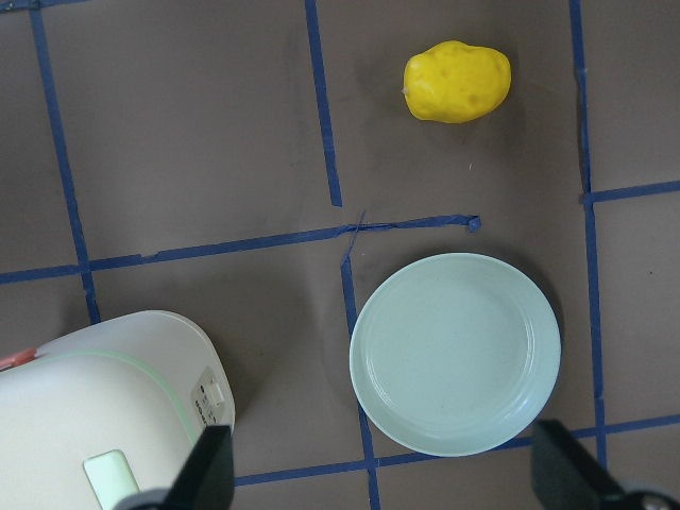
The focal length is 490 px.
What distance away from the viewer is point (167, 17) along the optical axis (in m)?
0.434

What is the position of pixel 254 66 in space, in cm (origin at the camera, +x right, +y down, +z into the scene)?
(-8.3, -16.7, 44.2)

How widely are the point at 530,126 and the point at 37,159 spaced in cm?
45.5

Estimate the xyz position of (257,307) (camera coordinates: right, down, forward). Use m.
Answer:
(-0.086, 0.054, 0.474)

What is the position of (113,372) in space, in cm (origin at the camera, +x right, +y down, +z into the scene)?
(-14.8, 7.6, 31.0)

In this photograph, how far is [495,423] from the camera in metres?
0.484

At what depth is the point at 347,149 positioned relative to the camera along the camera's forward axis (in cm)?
45.5

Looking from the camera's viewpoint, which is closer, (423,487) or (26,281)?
(26,281)

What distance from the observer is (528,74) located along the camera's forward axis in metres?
0.449

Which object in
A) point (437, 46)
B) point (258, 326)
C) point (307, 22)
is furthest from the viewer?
point (258, 326)

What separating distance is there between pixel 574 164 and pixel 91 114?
0.448 meters

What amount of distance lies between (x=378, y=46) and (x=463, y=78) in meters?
0.092

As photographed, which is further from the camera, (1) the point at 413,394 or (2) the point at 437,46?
(1) the point at 413,394

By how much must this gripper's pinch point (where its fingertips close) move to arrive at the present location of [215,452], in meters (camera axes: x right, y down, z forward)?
(-0.045, -0.007, -0.031)

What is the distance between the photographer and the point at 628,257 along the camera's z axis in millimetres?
477

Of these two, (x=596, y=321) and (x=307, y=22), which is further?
(x=596, y=321)

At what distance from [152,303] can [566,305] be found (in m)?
0.403

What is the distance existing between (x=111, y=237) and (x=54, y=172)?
7.7 cm

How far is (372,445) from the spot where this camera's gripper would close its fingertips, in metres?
0.366

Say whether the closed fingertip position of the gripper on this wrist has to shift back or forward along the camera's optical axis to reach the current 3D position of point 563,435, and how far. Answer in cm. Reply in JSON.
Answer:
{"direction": "back", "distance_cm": 2.6}

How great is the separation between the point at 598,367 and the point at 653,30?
0.324 m

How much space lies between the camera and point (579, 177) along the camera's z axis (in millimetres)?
464

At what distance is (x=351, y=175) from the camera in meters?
0.458

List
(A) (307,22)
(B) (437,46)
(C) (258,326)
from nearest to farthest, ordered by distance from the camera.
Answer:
(B) (437,46) < (A) (307,22) < (C) (258,326)

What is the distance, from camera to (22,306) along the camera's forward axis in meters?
0.468

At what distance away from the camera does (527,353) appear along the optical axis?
1.565 ft

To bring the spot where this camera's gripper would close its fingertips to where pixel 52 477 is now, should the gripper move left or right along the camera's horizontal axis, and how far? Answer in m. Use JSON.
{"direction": "left", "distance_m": 0.191}
